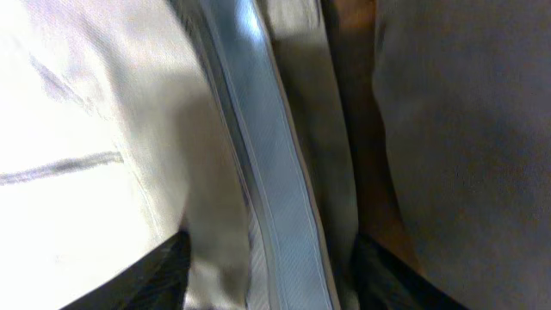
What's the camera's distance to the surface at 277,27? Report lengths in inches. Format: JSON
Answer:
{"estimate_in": 3.7}
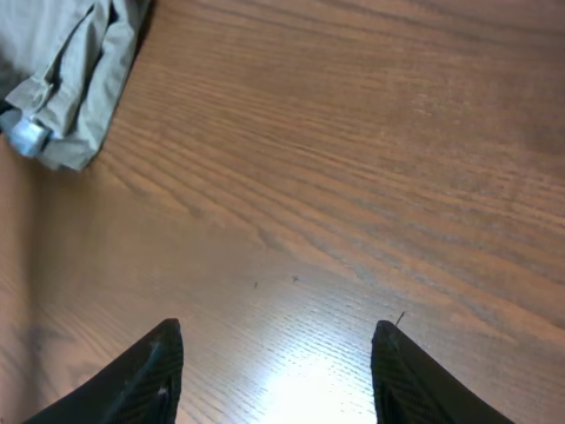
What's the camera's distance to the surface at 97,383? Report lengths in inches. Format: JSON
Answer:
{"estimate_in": 2.4}
